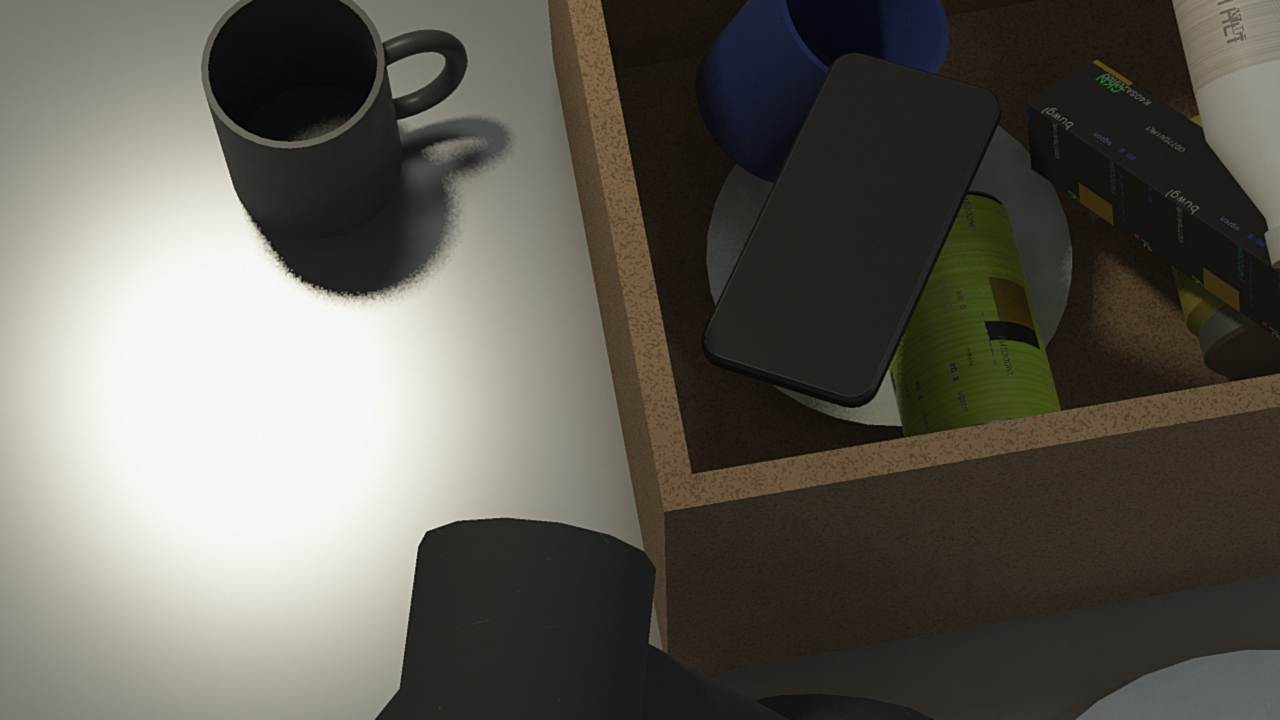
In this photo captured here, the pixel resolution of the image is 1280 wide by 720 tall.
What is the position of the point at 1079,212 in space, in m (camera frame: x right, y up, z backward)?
(0.197, 0.066, -1.522)

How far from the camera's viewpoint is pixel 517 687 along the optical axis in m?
1.116

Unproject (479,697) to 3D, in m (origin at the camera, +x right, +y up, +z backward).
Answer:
(-0.053, -0.111, -1.115)

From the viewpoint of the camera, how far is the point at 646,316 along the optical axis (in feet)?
4.172

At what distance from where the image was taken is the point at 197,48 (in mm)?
1562

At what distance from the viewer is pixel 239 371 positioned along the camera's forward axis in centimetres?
150.3

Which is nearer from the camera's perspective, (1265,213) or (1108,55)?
(1265,213)

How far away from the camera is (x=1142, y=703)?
1420mm

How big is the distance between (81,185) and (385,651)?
10.34 inches

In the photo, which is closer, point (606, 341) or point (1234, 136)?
point (1234, 136)

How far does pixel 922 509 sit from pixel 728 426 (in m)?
0.207

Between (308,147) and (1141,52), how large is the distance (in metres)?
0.389

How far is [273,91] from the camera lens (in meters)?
1.543

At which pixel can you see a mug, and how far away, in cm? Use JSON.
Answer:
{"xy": [309, 95], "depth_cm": 154.8}

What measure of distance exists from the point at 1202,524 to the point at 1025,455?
0.149m

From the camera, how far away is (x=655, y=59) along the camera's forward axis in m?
1.548

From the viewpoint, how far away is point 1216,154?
4.468 feet

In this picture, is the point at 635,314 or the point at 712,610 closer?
the point at 635,314
